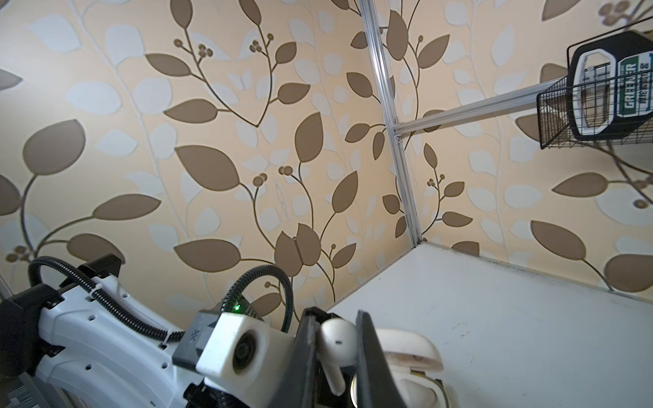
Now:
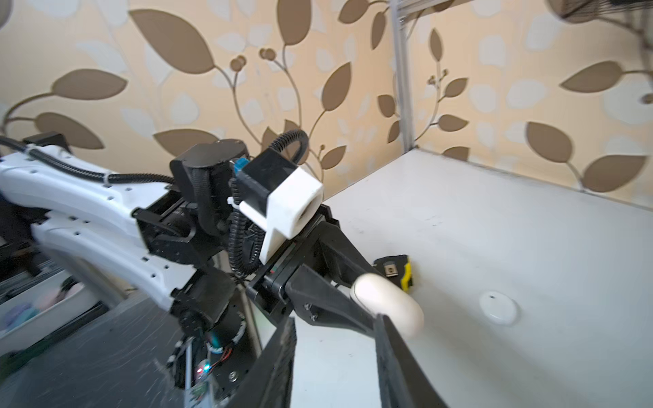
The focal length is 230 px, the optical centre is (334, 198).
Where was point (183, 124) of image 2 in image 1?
[204, 235]
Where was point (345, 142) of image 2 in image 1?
[355, 240]
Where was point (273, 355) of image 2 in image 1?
on the gripper
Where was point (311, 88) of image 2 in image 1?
[322, 195]
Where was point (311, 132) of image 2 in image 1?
[323, 233]
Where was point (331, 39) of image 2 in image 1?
[339, 155]
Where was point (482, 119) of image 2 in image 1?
[485, 216]
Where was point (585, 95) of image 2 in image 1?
[579, 199]
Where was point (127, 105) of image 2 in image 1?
[155, 222]
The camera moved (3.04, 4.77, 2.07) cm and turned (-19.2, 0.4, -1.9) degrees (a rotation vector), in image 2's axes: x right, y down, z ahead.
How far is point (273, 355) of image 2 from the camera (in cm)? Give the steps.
Same point in image 1: it moves with the camera, so can't triangulate
Depth by eye: about 7.0 cm
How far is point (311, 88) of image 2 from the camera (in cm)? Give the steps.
Same point in image 1: (322, 195)
Lens distortion: small, but non-square pixels can throw off triangulation
Depth by eye: about 67.6 cm
